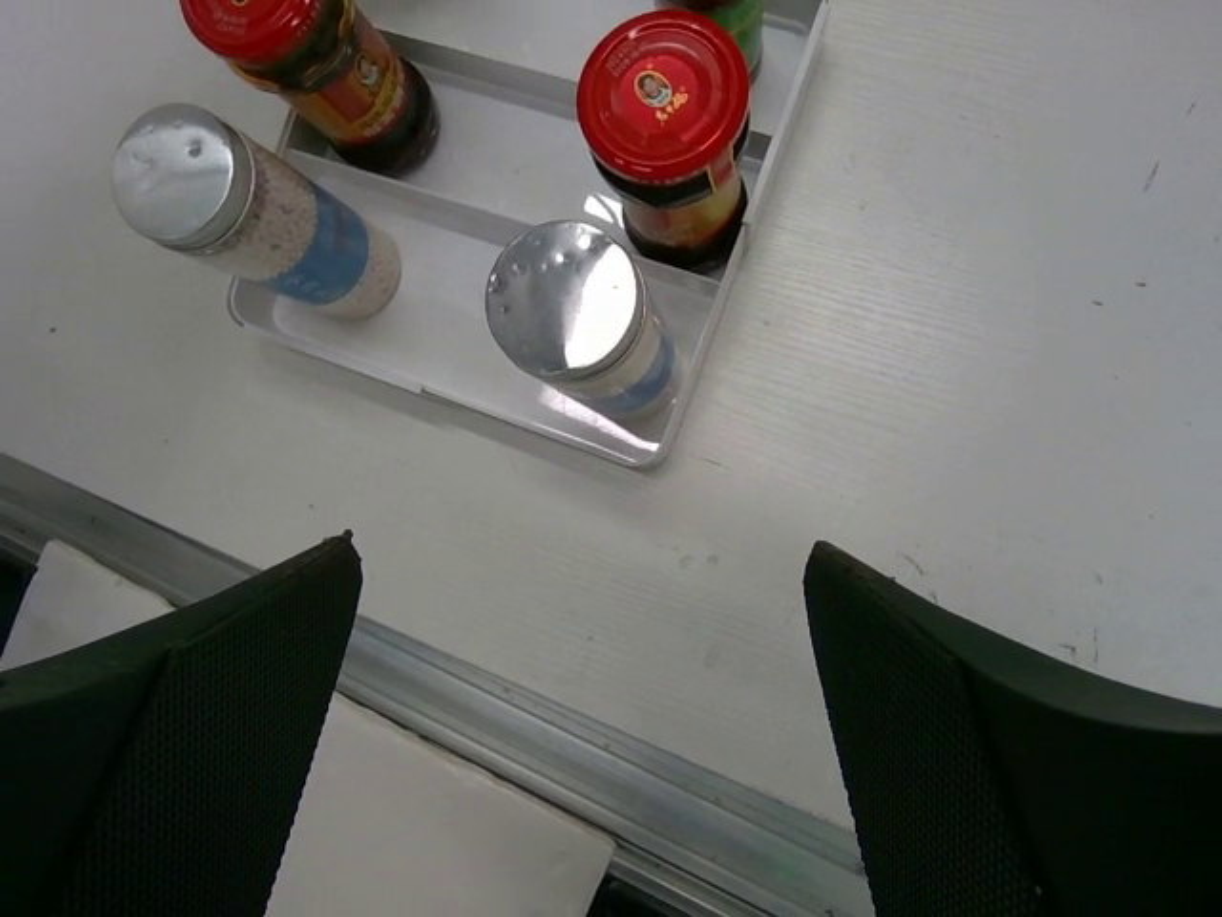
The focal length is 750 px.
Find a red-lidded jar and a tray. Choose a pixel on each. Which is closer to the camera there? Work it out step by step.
Red-lidded jar: pixel (663, 90), depth ≈ 27.9 cm
Tray: pixel (510, 167), depth ≈ 43.3 cm
Comparison: 27.9 < 43.3
Closer to the camera: red-lidded jar
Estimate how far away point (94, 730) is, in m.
0.074
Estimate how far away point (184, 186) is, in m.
0.298
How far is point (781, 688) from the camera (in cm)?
39.7
